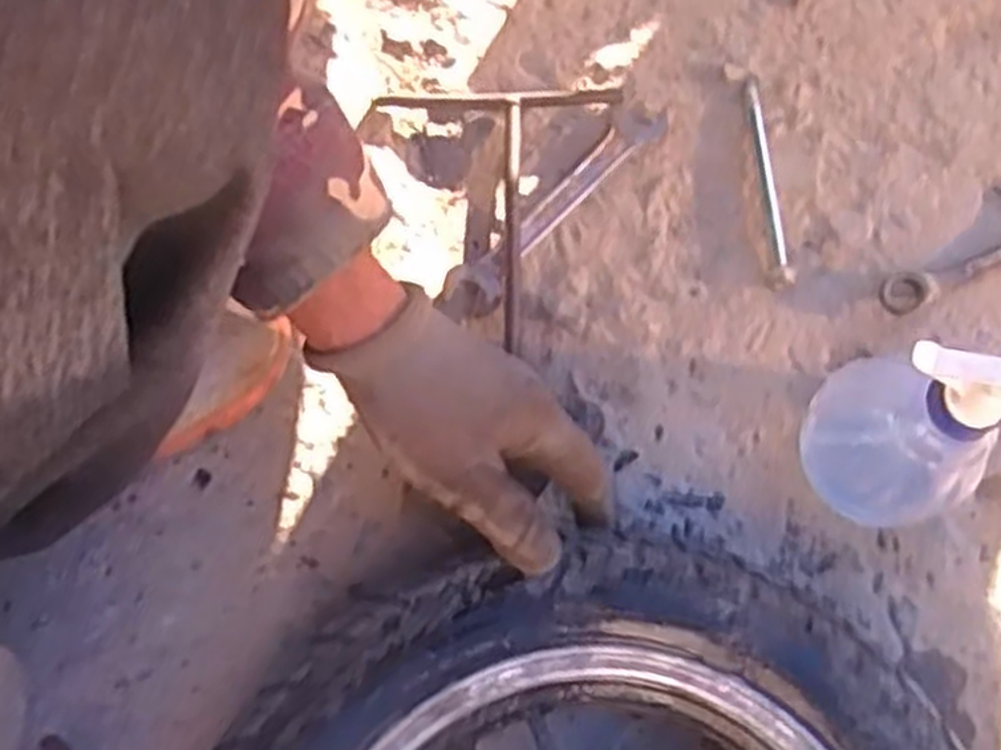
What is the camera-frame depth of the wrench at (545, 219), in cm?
61.0
